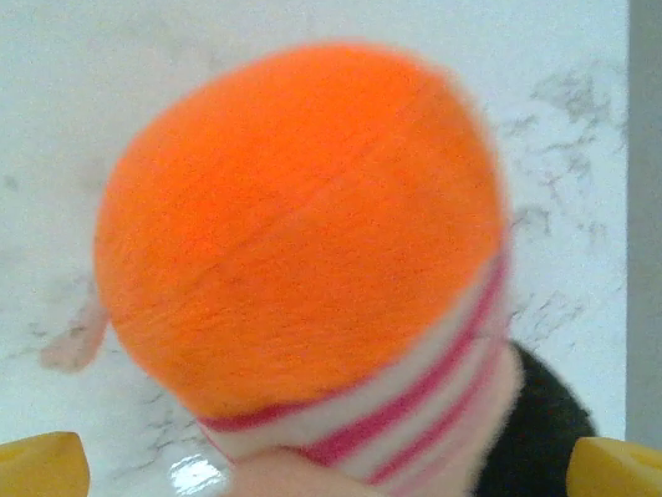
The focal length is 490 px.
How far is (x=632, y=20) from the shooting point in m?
0.271

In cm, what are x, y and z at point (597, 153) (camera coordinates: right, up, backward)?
(12.4, 4.4, -23.0)

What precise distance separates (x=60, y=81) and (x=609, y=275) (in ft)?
0.810

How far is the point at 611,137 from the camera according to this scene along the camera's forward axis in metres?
0.232

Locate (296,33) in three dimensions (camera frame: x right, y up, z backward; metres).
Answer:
(-0.011, 0.068, -0.157)

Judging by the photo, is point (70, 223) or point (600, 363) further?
point (600, 363)

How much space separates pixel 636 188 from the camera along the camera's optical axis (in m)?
0.287

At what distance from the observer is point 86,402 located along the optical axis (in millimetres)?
141

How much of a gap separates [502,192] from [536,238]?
3.1 centimetres

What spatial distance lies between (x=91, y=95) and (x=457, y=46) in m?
0.128

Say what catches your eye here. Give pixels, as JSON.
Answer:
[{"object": "orange plush toy", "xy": [301, 218]}]

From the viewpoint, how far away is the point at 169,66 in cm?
14.1

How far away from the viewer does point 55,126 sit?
0.130m

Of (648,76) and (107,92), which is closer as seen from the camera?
(107,92)

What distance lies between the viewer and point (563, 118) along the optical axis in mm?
216

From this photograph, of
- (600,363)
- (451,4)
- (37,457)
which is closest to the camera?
(37,457)

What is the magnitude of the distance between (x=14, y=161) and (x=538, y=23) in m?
0.196

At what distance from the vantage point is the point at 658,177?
0.915ft
